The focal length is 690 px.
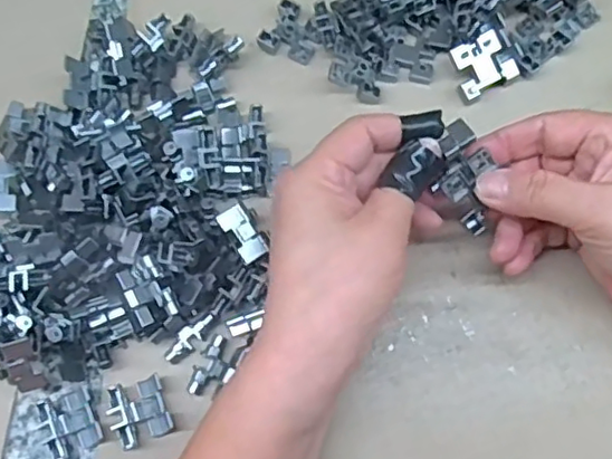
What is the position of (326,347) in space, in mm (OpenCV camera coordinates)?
(8, 46, 267)

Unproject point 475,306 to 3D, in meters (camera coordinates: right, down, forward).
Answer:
(0.084, 0.038, 0.339)

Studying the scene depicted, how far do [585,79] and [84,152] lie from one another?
0.271 m

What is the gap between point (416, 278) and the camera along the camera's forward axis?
1.123ft

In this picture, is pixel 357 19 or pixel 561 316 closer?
pixel 561 316

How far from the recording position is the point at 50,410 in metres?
0.325

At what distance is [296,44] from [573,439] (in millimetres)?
252

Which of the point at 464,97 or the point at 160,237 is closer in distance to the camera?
the point at 160,237

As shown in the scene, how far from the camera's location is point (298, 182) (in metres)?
0.287

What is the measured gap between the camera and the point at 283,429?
269mm

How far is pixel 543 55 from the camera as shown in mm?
382

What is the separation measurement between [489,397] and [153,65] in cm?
25.0

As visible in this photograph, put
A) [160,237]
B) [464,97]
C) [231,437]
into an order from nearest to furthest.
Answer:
[231,437] → [160,237] → [464,97]

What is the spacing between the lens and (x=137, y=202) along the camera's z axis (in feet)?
1.102

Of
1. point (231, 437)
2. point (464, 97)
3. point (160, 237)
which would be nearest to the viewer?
point (231, 437)

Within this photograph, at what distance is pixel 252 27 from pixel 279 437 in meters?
0.236

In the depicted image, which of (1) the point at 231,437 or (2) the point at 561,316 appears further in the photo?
(2) the point at 561,316

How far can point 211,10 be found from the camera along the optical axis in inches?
15.82

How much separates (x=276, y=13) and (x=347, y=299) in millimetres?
203

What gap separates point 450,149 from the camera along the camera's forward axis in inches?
12.26

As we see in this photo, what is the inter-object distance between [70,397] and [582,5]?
1.142 ft

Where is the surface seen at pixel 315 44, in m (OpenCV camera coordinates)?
(0.006, -0.105, 0.393)

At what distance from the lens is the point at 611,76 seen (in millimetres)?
380
